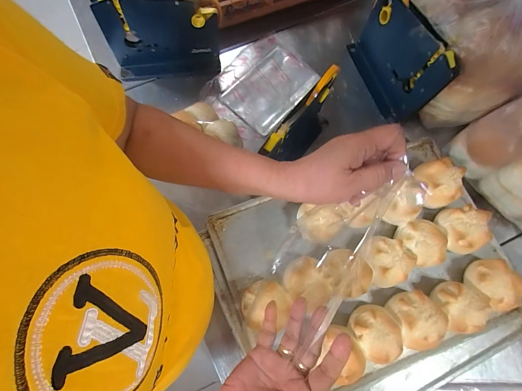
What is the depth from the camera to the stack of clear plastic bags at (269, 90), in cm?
58.2
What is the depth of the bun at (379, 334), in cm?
41.3
